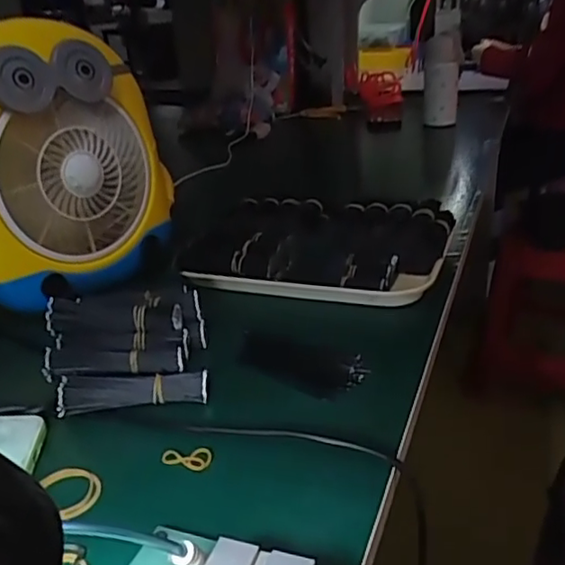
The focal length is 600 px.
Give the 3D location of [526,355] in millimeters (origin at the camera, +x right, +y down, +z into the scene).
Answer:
(709, 213, 1753)

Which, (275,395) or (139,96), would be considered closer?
(275,395)

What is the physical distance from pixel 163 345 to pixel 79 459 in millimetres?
133

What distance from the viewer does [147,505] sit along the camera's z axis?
401mm

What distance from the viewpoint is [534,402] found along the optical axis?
5.766 ft

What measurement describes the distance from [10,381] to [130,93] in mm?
339

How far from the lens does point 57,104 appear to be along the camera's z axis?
612mm

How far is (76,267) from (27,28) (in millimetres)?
254

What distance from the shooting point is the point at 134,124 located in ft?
2.268

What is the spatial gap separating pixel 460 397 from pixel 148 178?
131.3 cm

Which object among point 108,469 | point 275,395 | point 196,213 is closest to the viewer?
point 108,469

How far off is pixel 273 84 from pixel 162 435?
1418 millimetres

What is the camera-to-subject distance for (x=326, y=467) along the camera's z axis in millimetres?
405

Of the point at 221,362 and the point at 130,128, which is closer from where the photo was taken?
the point at 221,362

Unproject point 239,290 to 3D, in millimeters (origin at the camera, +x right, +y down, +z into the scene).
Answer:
(-48, 9, 672)

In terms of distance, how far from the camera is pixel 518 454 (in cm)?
174.5

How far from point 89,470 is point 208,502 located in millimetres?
92

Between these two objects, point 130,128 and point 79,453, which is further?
point 130,128

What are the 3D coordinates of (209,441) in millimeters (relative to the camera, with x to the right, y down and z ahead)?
(-53, 115, 437)

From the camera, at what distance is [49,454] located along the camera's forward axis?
441mm

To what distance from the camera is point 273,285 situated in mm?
646

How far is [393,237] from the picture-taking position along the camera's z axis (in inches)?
26.53

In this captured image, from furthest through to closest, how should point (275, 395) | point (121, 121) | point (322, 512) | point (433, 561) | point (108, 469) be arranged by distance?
point (433, 561), point (121, 121), point (275, 395), point (108, 469), point (322, 512)
